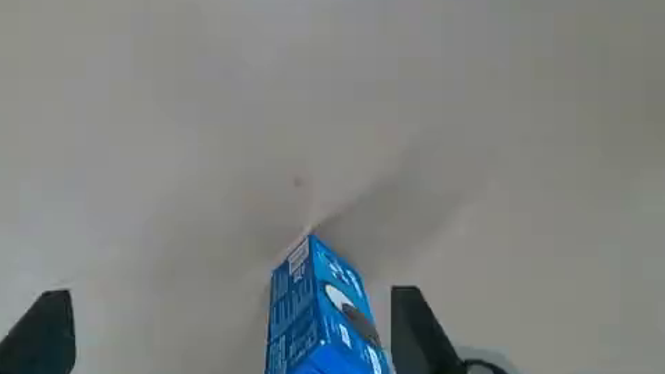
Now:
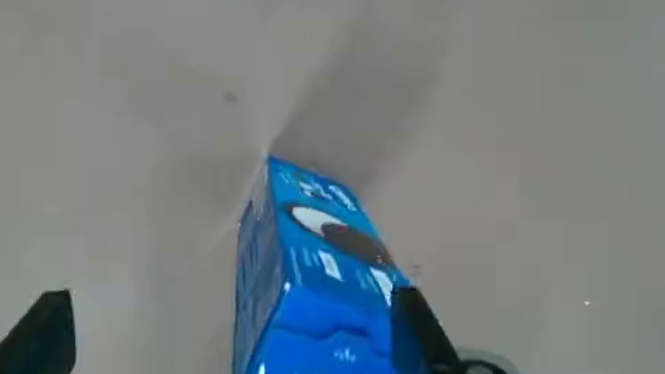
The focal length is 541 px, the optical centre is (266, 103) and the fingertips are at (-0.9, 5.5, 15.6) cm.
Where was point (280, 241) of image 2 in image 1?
[317, 307]
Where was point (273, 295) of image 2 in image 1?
[308, 342]
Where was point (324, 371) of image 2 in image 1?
out of view
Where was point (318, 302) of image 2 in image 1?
[336, 357]
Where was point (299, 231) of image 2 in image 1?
[329, 304]
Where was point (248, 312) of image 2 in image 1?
[280, 345]
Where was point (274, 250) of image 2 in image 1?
[311, 312]
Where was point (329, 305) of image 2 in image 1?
[341, 361]
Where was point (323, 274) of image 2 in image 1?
[341, 341]
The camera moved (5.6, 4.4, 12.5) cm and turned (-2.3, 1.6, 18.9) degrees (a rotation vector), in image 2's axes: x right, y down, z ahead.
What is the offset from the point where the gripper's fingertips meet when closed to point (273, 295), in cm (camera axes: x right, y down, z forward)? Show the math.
In image 1: (308, 342)
Lens distortion: small
Corrected for the turn = (308, 342) rotated by (2.3, -1.6, -18.9) degrees = (363, 293)
Parallax in x = 363 − 273 = 90 px
Pixels from centre = 363 − 266 = 97 px
Depth = (focal length × move right − pixels from centre × move ahead) / parallax = (541 × 5.6 − 97 × 12.5) / 90 = (3029.6 − 1212.5) / 90 = 1817.1 / 90 = 20.2 cm
Right of the camera = (x − centre x) × depth / focal length = (273 − 266) × 20.2 / 541 = 0.3 cm
Down from the camera = (y − centre y) × depth / focal length = (295 − 103) × 20.2 / 541 = 7.2 cm
From the fingertips = (right, down, depth) − fingertips = (0.3, 7.2, 20.2) − (-0.9, 5.5, 15.6) = (1.2, 1.7, 4.6) cm
Between the fingers? no
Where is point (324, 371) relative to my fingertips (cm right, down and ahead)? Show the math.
In image 1: out of view, so can't triangulate
Estimated depth ≈ 18.7 cm
Right of the camera = (x − centre x) × depth / focal length = (324 − 266) × 18.7 / 541 = 2.0 cm
Down from the camera = (y − centre y) × depth / focal length = (371 − 103) × 18.7 / 541 = 9.3 cm
From the fingertips = (right, down, depth) − fingertips = (2.0, 9.3, 18.7) − (-0.9, 5.5, 15.6) = (2.9, 3.8, 3.1) cm
Between the fingers? no
